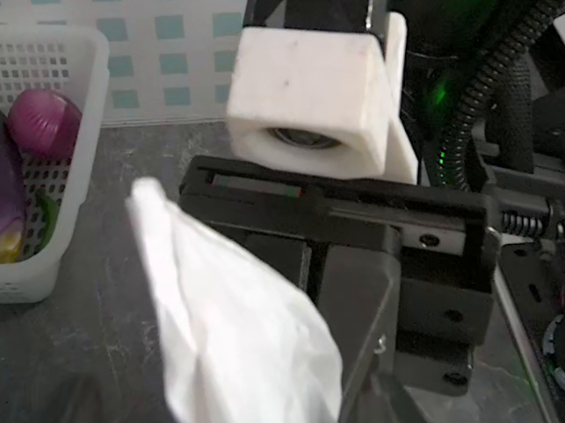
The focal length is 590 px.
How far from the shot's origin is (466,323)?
203mm

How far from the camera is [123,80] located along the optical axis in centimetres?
63.1

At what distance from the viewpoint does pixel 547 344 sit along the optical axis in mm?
511

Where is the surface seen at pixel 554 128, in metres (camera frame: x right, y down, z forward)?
(0.115, -0.036, 0.265)

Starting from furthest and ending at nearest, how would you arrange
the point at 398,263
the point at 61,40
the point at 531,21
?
the point at 61,40
the point at 531,21
the point at 398,263

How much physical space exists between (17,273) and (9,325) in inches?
4.35

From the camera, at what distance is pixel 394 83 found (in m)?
0.14

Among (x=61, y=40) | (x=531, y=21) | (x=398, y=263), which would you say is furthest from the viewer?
(x=61, y=40)

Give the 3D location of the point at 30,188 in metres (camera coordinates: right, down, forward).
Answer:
(-0.249, -0.023, 0.567)

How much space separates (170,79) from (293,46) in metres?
0.55

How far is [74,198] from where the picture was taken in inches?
17.61

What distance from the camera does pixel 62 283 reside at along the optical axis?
0.52m

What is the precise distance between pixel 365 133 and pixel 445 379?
0.397 ft

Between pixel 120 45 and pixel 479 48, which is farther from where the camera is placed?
pixel 120 45

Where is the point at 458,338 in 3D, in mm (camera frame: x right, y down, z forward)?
(55, 35, 208)

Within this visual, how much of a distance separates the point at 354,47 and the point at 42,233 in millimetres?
483

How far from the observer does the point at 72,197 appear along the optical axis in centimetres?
44.7

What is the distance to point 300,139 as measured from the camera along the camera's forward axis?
136 millimetres

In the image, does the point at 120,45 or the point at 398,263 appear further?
the point at 120,45

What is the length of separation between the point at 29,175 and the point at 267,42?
1.720ft

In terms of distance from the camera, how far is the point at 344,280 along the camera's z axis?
0.566 ft

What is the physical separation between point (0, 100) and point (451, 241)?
1.794 ft

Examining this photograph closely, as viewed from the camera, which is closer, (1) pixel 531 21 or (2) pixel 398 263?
(2) pixel 398 263
